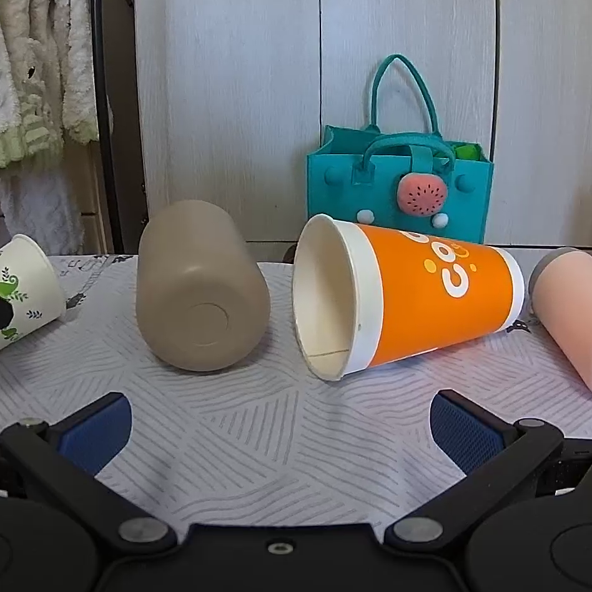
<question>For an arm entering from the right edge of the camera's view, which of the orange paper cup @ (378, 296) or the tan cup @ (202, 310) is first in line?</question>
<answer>the orange paper cup</answer>
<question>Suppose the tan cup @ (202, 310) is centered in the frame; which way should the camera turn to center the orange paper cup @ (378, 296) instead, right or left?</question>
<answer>right</answer>
